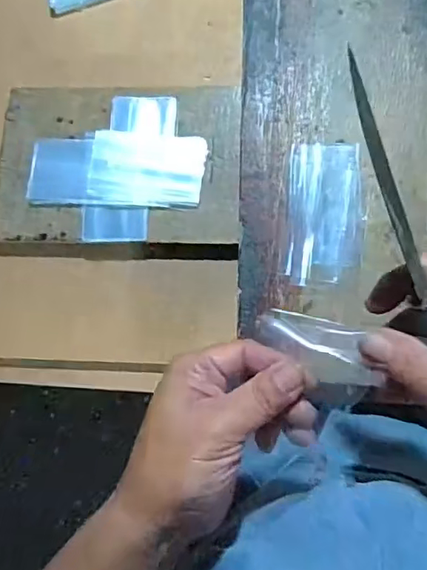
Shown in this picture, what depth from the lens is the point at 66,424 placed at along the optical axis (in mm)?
516

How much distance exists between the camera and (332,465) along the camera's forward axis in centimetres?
41.8

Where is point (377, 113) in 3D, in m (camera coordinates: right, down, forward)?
(0.152, -0.160, 0.462)

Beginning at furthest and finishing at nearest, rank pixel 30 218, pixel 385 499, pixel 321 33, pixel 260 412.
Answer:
pixel 30 218 > pixel 321 33 > pixel 385 499 > pixel 260 412

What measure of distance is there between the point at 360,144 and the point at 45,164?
312 millimetres

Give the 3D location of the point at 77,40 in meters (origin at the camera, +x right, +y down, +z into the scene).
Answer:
(-0.153, -0.275, 0.556)

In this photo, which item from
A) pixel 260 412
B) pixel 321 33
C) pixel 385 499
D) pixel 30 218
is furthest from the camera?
pixel 30 218

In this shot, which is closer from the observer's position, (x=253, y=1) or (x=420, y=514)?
(x=420, y=514)

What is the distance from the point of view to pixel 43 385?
510mm

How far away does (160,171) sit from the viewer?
1.668 feet

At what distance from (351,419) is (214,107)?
0.323m

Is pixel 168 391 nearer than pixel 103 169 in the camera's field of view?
Yes

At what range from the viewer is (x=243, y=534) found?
35.1 cm

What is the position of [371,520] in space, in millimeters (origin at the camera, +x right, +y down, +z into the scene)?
(93, 134, 325)

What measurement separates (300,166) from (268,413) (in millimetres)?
253

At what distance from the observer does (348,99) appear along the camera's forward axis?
46.8cm

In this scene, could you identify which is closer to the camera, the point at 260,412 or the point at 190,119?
the point at 260,412

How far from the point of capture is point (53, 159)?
0.522 m

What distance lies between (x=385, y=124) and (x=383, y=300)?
23.5cm

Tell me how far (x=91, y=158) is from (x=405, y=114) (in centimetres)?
30.8

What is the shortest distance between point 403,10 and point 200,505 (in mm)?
453

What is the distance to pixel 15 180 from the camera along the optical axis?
0.531 m

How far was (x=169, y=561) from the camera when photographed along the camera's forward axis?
0.321 m
